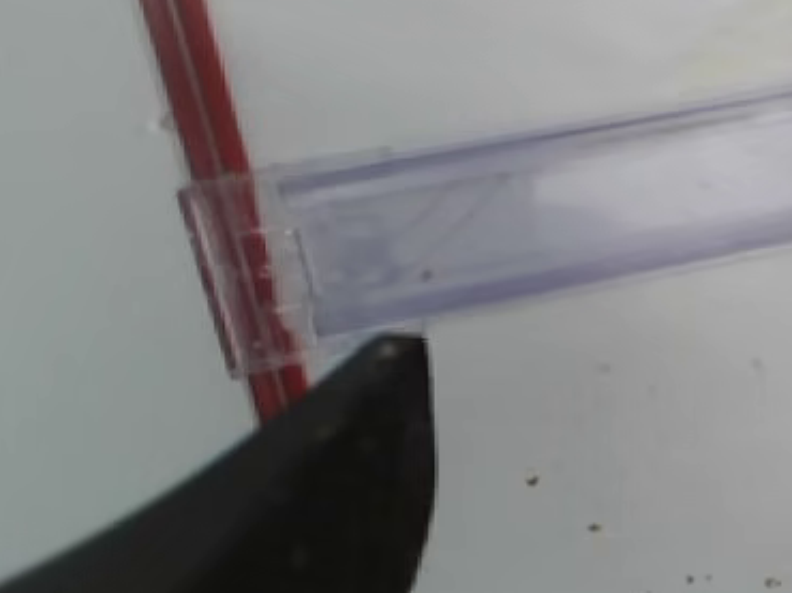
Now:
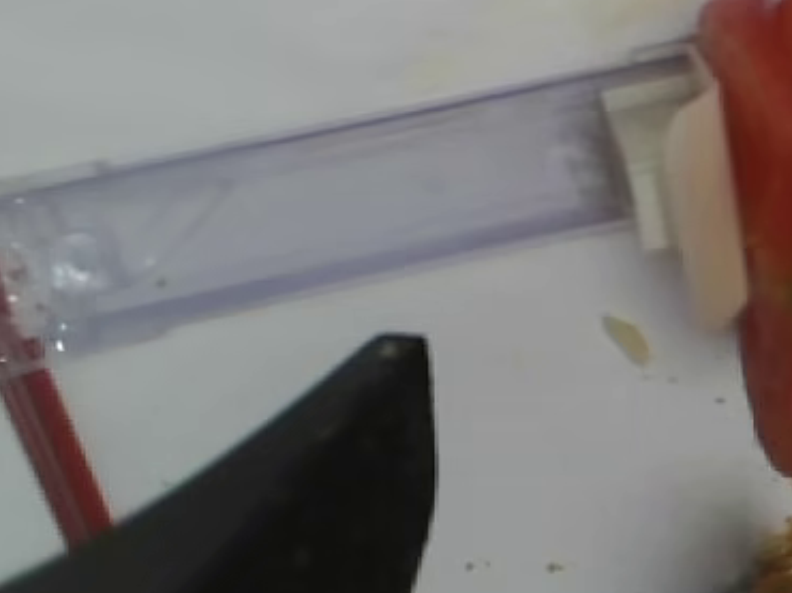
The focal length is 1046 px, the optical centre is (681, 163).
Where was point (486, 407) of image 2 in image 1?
[724, 414]
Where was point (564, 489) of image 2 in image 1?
[789, 501]
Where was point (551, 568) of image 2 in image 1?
[769, 583]
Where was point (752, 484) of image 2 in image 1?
out of view
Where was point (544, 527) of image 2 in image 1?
[766, 540]
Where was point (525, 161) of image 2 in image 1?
[790, 165]
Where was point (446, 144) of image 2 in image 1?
[716, 145]
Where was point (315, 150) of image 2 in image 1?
[592, 147]
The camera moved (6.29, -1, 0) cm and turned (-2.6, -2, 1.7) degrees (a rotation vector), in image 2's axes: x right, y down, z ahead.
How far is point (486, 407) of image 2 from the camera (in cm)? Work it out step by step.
Match in image 1: (724, 414)
Lens distortion: small
Corrected for the turn = (724, 414) rotated by (2.6, 2, -1.7) degrees = (767, 363)
Disparity in x = 767 − 486 = 281 px
Pixels from centre = 767 − 681 = 86 px
Depth = (focal length × move right − pixels from centre × move ahead) / disparity = (1046 × 6.29 − 86 × 0) / 281 = (6579.34 − 0) / 281 = 6579.34 / 281 = 23.4 cm
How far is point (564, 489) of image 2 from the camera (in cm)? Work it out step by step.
Match in image 1: (789, 501)
Lens distortion: small
Corrected for the turn = (789, 501) rotated by (2.6, 2, -1.7) degrees = (834, 447)
Disparity in x = 834 − 564 = 270 px
Pixels from centre = 834 − 681 = 153 px
Depth = (focal length × move right − pixels from centre × move ahead) / disparity = (1046 × 6.29 − 153 × 0) / 270 = (6579.34 − 0) / 270 = 6579.34 / 270 = 24.4 cm
